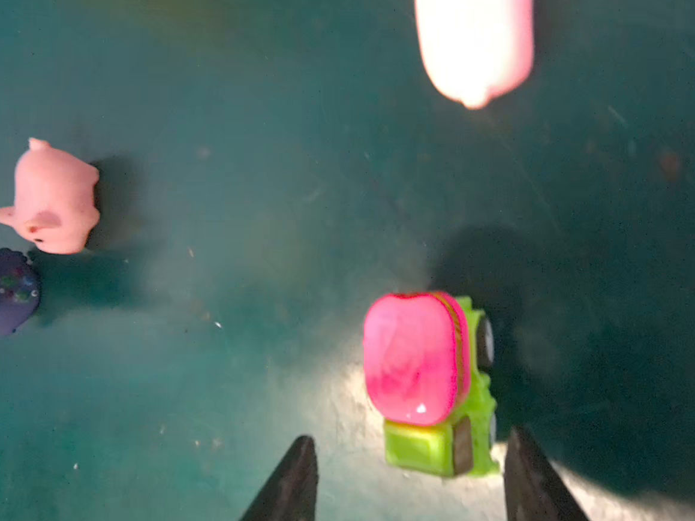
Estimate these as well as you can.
how much sideways and how much vertical for the gripper to target the pink-topped car seen at (x=426, y=379)
No need to be exact.
right 1 centimetre; up 2 centimetres

Is the pointing axis of your fingers within 4 centimetres of the pig seen at (x=469, y=6)?
no

Would moving the gripper 12 centimetres in its pointing direction leave it still before the pig seen at (x=469, y=6)?
no

